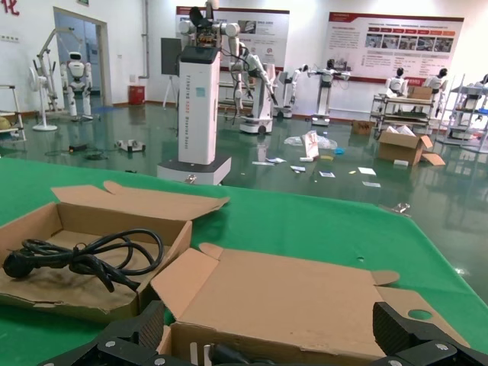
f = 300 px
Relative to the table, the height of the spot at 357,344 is 0.040 metres.
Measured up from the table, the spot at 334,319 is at 0.030 metres.
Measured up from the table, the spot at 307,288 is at 0.019 metres.
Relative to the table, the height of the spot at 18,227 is 0.044 metres.
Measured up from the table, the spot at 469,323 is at 0.000 metres.
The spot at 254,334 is 0.049 metres above the table.
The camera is 0.280 metres above the table.
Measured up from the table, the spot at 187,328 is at 0.050 metres.
